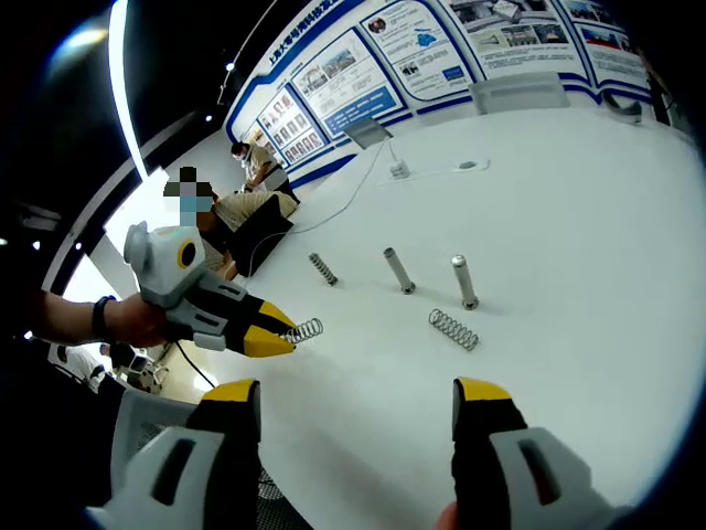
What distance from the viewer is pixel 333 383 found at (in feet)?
0.707

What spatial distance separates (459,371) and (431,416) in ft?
0.139

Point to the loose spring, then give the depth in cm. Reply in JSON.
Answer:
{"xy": [452, 329], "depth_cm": 18.7}

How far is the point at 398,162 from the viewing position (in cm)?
49.5

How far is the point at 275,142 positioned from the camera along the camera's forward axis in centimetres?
315.2

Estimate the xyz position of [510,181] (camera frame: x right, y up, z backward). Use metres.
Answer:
(0.249, 0.150, -0.298)

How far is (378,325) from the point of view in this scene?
24.4 cm

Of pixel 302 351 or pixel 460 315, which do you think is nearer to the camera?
pixel 460 315

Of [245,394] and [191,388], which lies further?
[191,388]

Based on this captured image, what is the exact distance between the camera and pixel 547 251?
7.21 inches

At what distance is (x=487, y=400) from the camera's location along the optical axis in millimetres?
73

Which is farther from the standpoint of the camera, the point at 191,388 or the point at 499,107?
the point at 191,388

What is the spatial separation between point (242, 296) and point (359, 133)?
2.001m

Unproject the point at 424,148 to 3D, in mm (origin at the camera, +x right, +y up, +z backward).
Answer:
(211, 397, -641)

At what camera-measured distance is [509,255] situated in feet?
0.694

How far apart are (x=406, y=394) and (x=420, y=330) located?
64 millimetres

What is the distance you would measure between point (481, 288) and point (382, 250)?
17.2cm

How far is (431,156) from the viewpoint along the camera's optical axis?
55.2 centimetres
